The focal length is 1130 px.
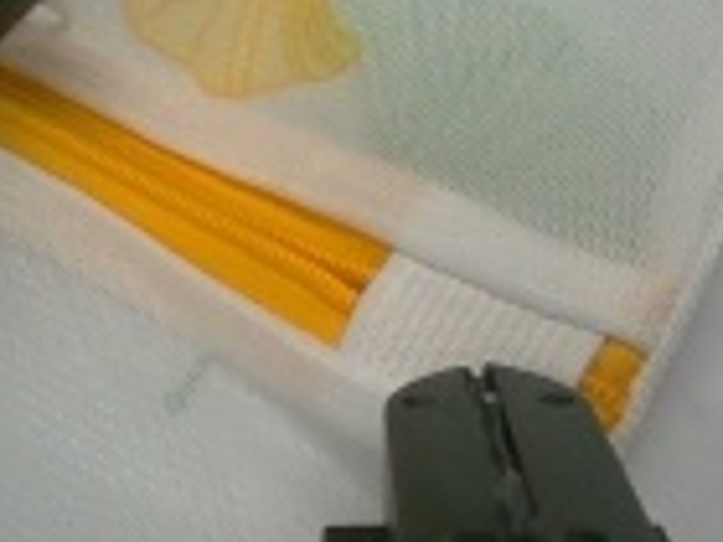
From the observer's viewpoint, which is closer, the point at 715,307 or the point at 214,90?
the point at 715,307

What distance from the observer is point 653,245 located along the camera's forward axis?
0.378 ft

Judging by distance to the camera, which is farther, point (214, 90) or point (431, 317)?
point (214, 90)

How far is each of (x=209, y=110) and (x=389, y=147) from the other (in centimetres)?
2.3

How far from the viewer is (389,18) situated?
135 millimetres

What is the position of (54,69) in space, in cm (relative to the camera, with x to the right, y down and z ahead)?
(-3.7, -2.4, 14.1)

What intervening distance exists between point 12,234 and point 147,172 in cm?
1.7

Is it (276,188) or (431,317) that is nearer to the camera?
(431,317)

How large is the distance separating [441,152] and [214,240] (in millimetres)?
27

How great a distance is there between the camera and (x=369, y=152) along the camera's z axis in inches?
5.00

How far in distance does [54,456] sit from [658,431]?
0.063m

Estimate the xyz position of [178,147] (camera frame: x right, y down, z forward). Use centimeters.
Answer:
(-2.1, -1.4, 13.2)

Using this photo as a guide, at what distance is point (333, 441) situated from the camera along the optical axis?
0.353 ft

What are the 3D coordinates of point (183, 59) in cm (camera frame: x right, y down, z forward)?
(-2.1, -2.5, 13.8)

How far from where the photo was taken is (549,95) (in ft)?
0.413

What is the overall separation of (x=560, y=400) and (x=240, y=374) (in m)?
0.042

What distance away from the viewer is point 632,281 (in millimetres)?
114

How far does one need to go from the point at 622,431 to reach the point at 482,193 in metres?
0.030

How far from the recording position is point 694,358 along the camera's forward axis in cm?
11.0

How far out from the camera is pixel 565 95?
12.5 cm

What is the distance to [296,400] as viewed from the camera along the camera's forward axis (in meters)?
0.115
